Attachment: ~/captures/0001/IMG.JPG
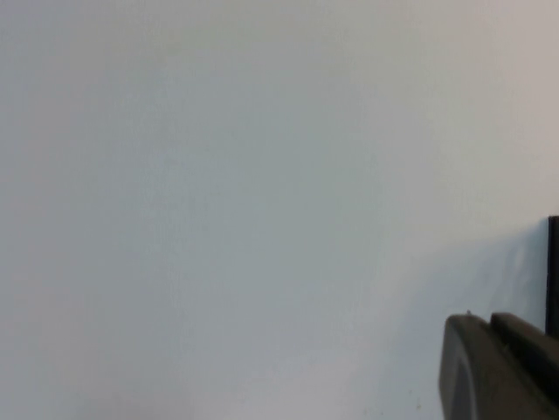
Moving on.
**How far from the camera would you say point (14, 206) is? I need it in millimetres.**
509

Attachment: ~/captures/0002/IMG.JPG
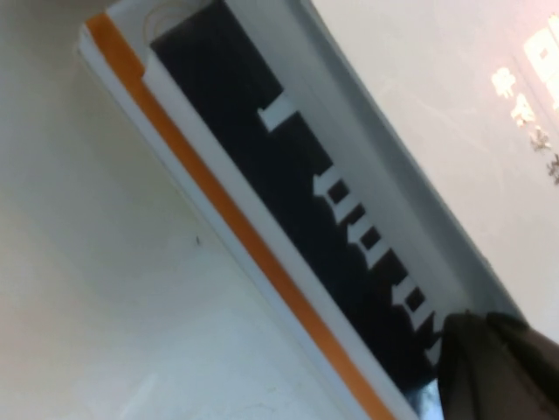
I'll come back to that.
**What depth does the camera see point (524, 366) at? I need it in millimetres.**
88

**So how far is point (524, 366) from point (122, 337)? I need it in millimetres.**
114

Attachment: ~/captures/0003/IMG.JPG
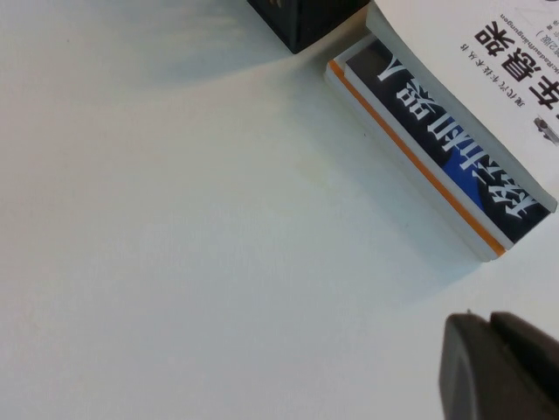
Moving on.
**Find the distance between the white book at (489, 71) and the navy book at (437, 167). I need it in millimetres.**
73

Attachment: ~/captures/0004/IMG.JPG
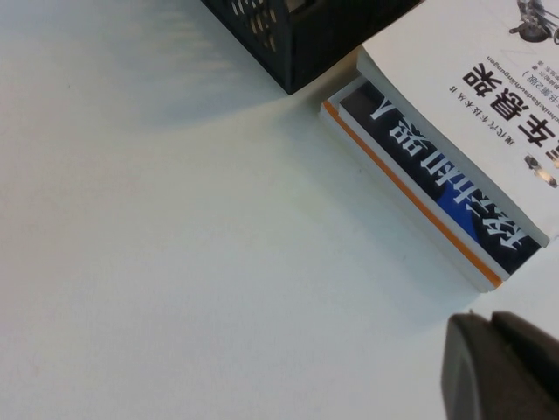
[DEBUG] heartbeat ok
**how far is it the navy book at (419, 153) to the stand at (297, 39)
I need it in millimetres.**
123

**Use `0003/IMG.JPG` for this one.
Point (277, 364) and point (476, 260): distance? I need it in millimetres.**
167

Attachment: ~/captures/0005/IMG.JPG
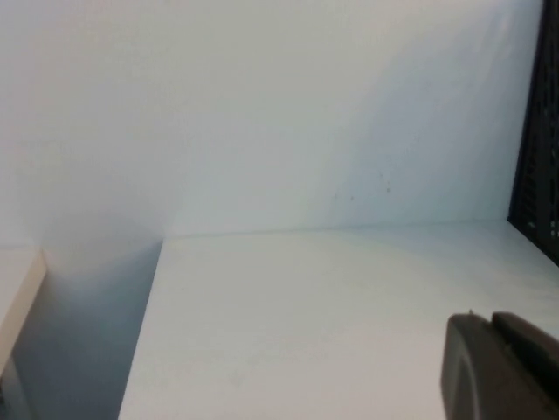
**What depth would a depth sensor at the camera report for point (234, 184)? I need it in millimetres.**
581

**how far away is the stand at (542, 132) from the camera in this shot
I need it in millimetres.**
558

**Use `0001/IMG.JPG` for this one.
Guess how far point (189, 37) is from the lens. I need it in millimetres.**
478

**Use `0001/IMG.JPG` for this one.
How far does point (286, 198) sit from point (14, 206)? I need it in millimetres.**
262

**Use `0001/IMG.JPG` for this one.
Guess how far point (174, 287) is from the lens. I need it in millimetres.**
497

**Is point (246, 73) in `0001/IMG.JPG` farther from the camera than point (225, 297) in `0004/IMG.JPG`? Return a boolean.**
true

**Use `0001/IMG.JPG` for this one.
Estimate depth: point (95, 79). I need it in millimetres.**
490

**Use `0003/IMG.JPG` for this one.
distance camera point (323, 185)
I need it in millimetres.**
417

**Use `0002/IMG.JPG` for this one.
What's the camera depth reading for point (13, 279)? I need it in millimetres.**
151

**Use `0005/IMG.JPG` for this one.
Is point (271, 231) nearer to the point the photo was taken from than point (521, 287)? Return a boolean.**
false

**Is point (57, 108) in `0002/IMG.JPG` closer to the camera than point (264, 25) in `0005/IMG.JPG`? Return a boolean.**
true

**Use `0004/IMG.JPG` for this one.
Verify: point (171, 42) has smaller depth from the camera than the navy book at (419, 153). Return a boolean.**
false

